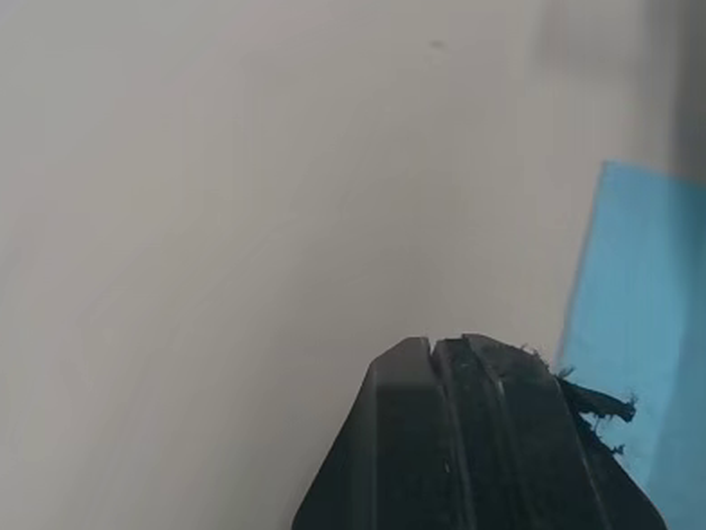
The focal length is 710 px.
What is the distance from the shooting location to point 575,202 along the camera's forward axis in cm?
17.7

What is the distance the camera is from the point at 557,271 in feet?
0.534

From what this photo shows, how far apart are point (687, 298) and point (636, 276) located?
0.012 meters

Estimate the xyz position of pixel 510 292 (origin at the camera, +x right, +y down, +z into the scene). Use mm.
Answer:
(36, 6, 161)

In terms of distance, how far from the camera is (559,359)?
14.2cm

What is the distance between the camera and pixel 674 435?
0.121 meters

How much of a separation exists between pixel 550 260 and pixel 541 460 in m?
0.109

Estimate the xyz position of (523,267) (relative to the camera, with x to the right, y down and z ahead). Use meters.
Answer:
(0.040, 0.001, 0.166)

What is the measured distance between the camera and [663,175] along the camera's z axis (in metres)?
0.173

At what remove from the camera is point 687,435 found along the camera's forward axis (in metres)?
0.117

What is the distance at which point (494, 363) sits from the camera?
74mm

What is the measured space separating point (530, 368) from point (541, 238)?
0.101m

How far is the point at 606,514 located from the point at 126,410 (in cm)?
12.1

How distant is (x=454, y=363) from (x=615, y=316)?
8.5 centimetres

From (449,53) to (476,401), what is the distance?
162mm

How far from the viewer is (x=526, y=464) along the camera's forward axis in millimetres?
61

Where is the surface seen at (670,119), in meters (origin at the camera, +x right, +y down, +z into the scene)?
(0.086, -0.039, 0.188)

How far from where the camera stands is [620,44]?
0.208 meters
